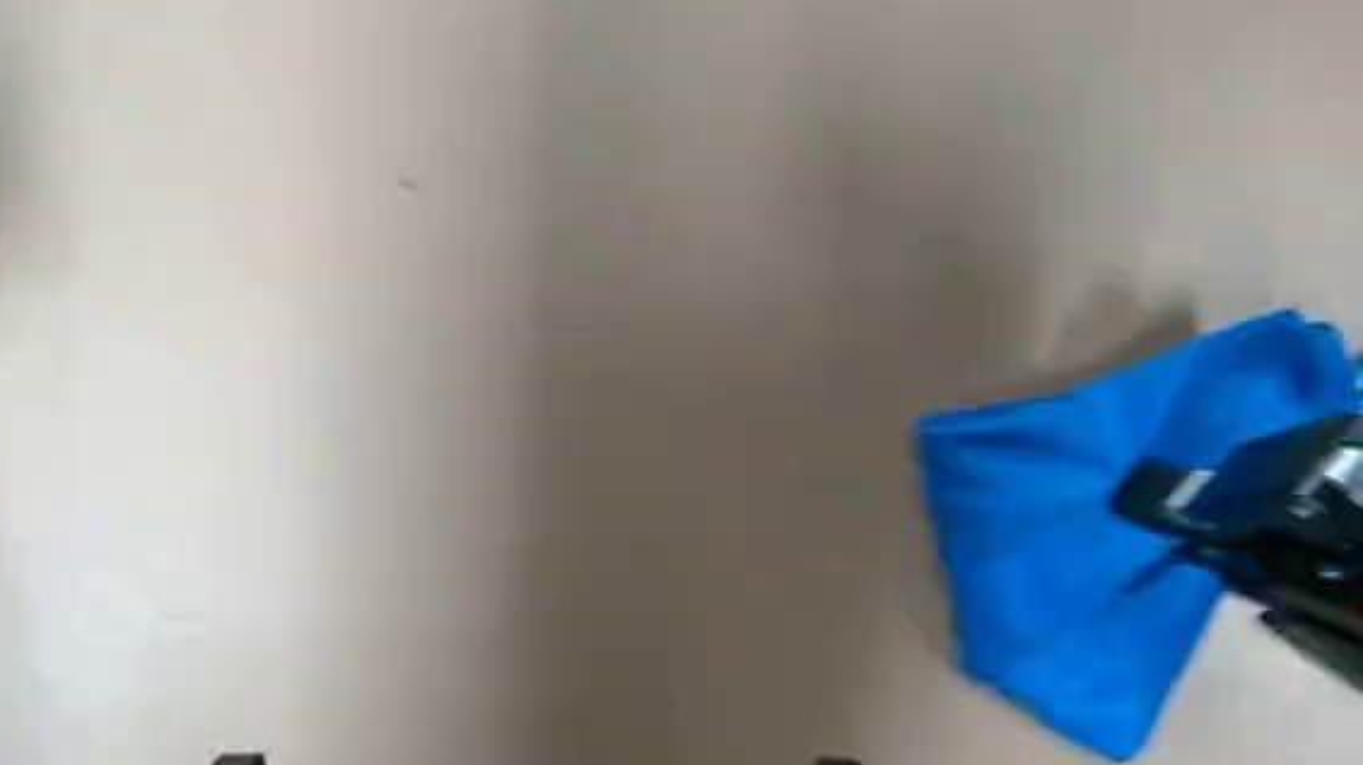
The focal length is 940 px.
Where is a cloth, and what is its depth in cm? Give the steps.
Position in the image: (1081, 623)
Opposite edges: (972, 677), (1181, 347)
Size in the image = √((1181 − 972)² + (677 − 347)²) = 391 px
True size ≈ 14.5 cm
Depth = focal length × true size / size in the image = 940 × 14.5 / 391 = 34.9 cm
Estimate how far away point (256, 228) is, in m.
0.322
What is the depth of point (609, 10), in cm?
32.0
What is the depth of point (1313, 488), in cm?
22.2
